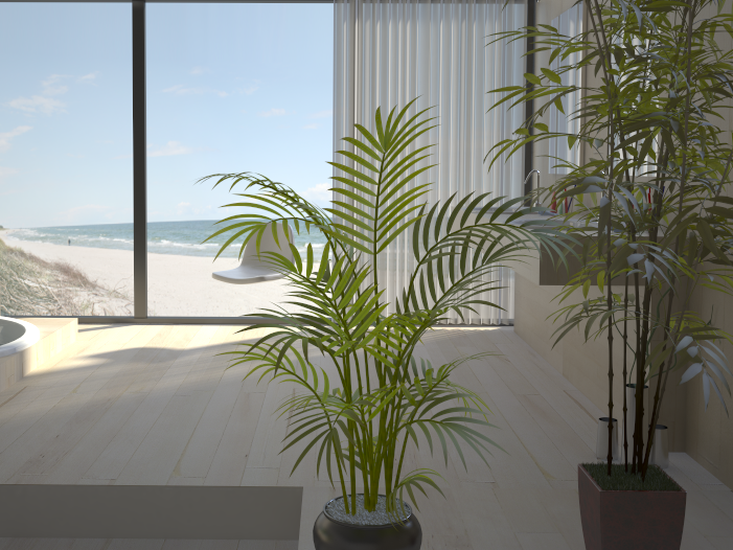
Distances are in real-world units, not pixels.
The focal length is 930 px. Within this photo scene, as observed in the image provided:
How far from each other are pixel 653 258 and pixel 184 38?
14.4 metres

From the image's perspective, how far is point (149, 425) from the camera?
11.9 ft

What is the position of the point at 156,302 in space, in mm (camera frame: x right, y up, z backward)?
(-3652, -481, -15972)

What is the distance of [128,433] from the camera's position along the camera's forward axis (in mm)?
3516

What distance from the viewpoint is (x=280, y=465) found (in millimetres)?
3178

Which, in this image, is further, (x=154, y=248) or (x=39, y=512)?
(x=154, y=248)

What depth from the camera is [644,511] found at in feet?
7.30

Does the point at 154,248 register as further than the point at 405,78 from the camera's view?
Yes

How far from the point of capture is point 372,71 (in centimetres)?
569

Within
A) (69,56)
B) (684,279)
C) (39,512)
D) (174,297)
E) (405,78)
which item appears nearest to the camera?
(39,512)

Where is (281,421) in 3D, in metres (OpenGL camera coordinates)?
(-0.34, -0.58, -3.71)

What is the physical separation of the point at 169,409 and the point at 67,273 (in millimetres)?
12310

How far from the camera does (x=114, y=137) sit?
1544 centimetres

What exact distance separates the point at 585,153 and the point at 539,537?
252 cm

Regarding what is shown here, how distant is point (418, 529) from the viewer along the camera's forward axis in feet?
7.23

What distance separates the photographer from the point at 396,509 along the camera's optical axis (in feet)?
6.77

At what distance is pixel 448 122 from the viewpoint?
5.71 meters

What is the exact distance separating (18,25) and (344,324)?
14316mm

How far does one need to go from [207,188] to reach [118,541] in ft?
43.7

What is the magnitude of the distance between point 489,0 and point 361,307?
155 inches

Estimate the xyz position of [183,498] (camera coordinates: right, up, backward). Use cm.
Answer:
(-58, -71, -296)

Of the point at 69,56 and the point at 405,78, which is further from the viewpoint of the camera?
the point at 69,56

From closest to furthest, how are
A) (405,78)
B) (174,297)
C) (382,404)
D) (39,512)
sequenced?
(382,404) < (39,512) < (405,78) < (174,297)
